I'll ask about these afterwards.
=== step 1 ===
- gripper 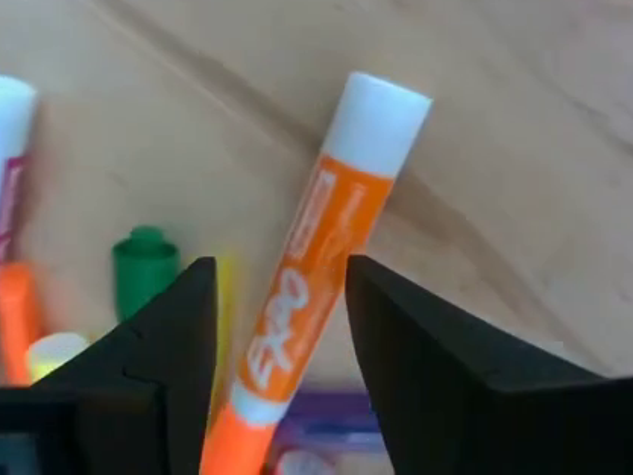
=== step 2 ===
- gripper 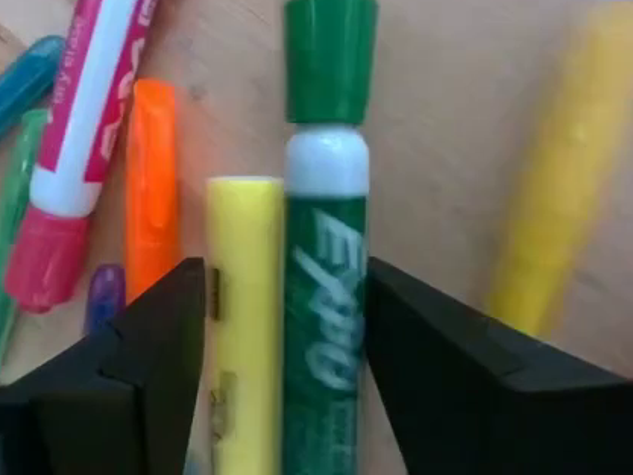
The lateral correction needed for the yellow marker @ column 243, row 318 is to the left.
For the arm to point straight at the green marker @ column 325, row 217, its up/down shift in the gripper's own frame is 21 mm up.
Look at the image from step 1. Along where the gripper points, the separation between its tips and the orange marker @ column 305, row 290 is 6 mm.
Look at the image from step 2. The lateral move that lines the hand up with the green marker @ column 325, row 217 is 4 mm to the right.
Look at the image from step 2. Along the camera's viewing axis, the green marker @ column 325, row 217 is 89 mm out.
